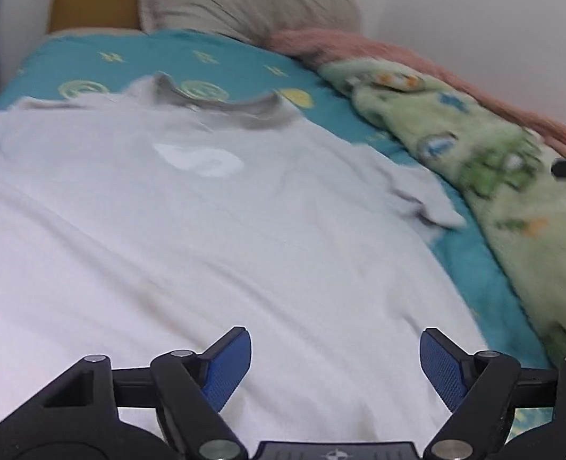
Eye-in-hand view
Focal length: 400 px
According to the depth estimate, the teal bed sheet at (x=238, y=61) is 81.4 centimetres from the camera.
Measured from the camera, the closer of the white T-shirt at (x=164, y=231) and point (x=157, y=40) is the white T-shirt at (x=164, y=231).
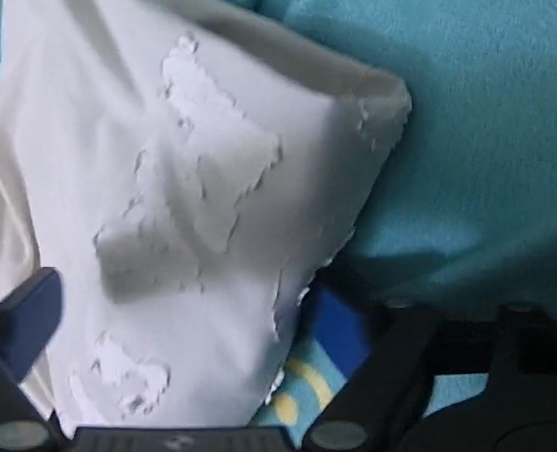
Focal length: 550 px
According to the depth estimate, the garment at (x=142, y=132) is 13.0 centimetres from the camera.
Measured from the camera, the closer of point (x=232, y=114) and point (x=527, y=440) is point (x=527, y=440).
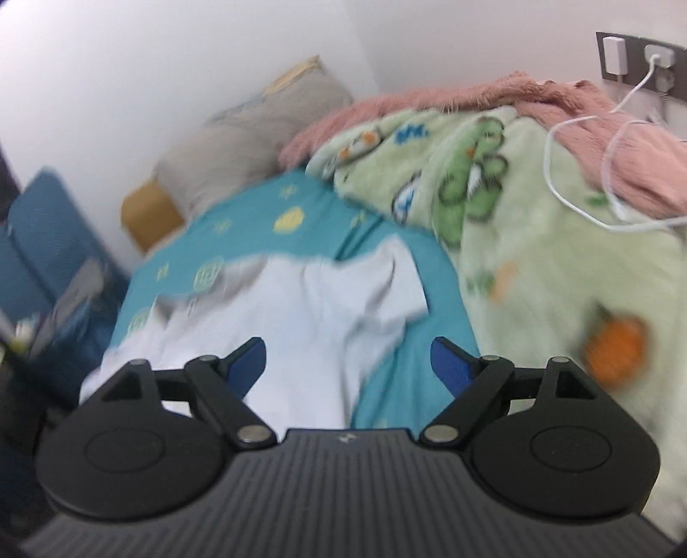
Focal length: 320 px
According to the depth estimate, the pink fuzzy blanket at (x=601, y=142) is 22.8 centimetres from the camera.
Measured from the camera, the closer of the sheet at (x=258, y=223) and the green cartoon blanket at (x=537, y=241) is the green cartoon blanket.
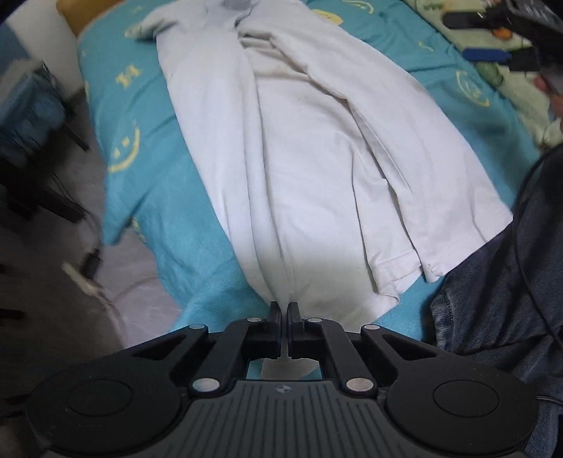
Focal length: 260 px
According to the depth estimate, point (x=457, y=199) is 21.0 centimetres from the camera.
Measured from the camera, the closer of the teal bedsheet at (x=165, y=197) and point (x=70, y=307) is the teal bedsheet at (x=165, y=197).
